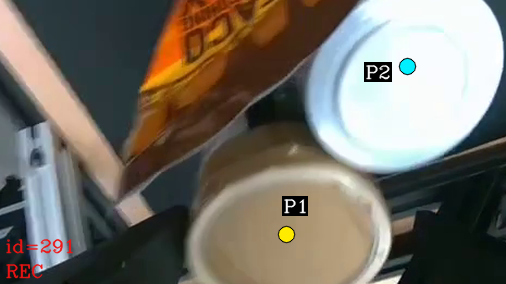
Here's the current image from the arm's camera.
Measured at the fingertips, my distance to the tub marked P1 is 0.7 cm.
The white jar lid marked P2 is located 5.3 cm from the end effector's fingertips.
